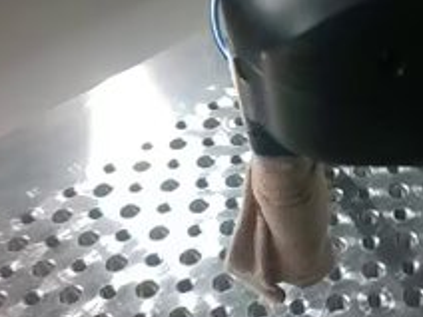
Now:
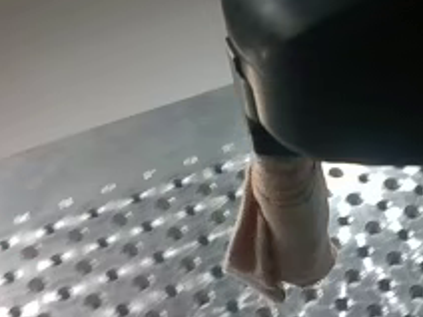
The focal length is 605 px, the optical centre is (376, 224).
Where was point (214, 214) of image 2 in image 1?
[36, 267]
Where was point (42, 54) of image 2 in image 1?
out of view
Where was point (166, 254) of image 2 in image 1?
out of view
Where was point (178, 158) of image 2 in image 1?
out of view
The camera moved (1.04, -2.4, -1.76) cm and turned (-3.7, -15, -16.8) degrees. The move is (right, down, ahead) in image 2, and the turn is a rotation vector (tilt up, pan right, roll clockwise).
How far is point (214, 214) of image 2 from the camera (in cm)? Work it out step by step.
In image 1: (36, 267)
Lens distortion: small
Corrected for the turn = (36, 267) rotated by (3.7, 15, 16.8) degrees = (226, 157)
Parallax in y = 157 - 214 = -57 px
Pixels from centre = 157 - 224 = -67 px
Depth = (focal length * move down - pixels from centre * move ahead) / parallax = (605 * (-2.4) - (-67) * (-1.76)) / (-57) = (-1452 - 117.92) / (-57) = -1569.92 / (-57) = 27.5 cm
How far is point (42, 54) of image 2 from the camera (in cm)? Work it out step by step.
In image 1: out of view, so can't triangulate
Depth: about 36.7 cm
